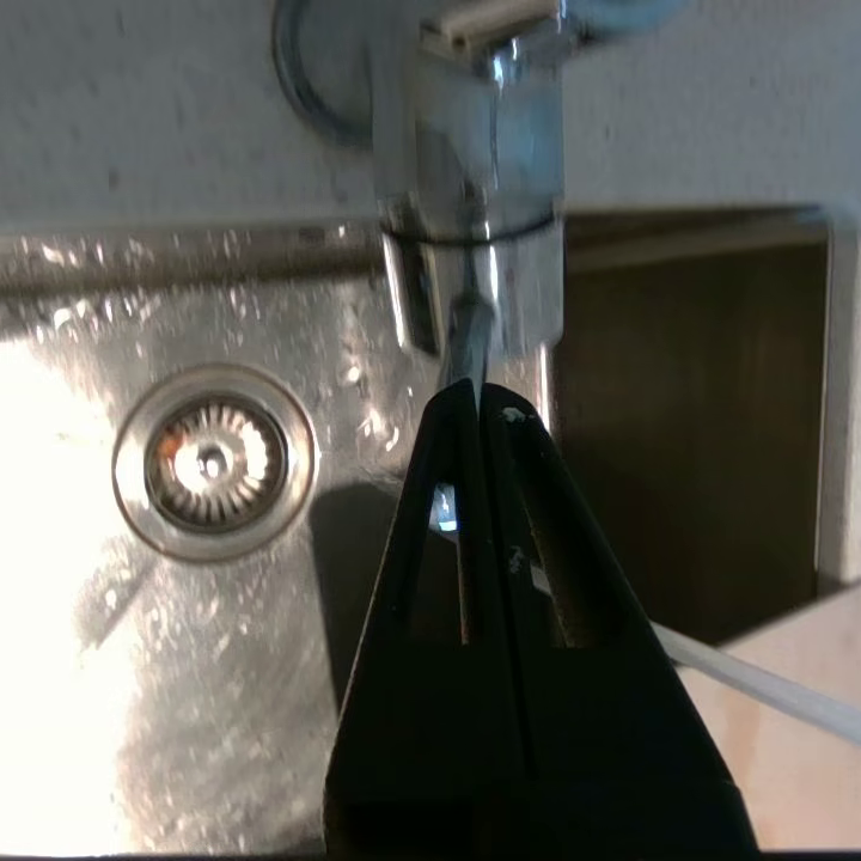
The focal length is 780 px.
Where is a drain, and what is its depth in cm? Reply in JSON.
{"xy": [215, 444], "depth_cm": 46.0}
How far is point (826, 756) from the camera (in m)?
0.41
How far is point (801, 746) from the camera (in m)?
0.40
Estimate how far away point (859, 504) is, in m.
0.40
